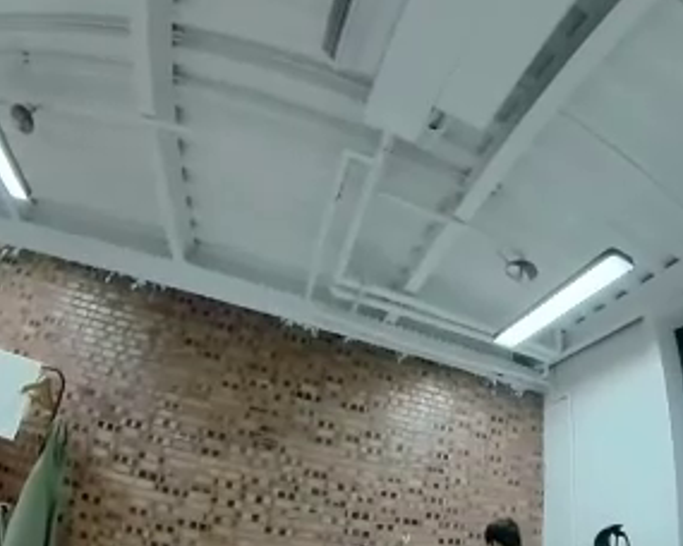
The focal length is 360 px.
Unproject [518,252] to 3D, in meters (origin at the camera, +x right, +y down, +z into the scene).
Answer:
(1.013, -0.165, 1.998)

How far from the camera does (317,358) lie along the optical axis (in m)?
2.714

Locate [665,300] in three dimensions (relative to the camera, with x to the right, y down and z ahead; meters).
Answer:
(2.143, 0.030, 1.851)

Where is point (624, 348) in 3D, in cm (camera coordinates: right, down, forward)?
(208.1, 44.3, 212.3)

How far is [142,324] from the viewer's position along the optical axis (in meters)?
2.634

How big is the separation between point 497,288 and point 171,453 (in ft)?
8.382

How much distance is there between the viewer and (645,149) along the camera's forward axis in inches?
57.75

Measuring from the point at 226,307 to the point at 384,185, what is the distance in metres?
1.461

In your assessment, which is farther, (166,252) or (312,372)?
(166,252)

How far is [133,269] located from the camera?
284.5cm

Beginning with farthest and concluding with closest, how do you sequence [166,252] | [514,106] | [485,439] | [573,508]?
[166,252]
[485,439]
[573,508]
[514,106]

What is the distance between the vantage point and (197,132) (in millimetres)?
1970

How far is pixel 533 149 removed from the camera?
1.740 meters

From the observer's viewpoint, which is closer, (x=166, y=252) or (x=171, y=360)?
(x=171, y=360)

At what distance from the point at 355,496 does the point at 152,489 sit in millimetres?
1339

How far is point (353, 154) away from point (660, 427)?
7.804ft

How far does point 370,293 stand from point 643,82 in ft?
6.693

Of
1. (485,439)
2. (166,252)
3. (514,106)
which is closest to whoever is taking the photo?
(514,106)

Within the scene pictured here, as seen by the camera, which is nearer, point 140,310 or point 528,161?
point 528,161

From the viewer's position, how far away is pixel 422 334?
2.986 m

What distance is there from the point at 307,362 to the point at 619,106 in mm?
2468

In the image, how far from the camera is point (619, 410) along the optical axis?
192.0 cm

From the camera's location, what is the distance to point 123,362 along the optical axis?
8.047 ft
